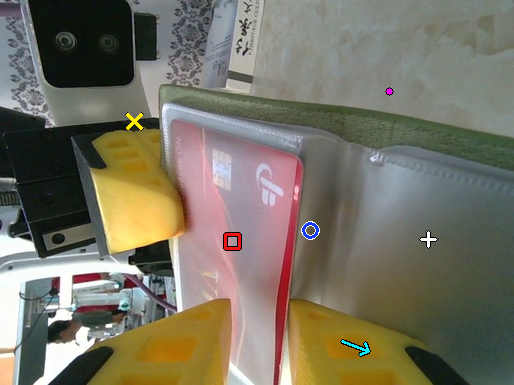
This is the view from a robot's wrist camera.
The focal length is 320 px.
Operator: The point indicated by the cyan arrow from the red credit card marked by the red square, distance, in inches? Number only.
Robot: 1.9
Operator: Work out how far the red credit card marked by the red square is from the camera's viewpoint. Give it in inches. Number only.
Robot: 3.8
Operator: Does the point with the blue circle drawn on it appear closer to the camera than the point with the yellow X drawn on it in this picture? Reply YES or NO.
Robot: YES
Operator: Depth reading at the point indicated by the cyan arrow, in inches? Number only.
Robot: 2.7
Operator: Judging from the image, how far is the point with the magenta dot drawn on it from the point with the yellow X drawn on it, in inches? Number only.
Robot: 7.2
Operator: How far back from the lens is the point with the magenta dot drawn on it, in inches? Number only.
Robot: 9.2
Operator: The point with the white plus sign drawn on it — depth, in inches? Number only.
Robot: 2.5
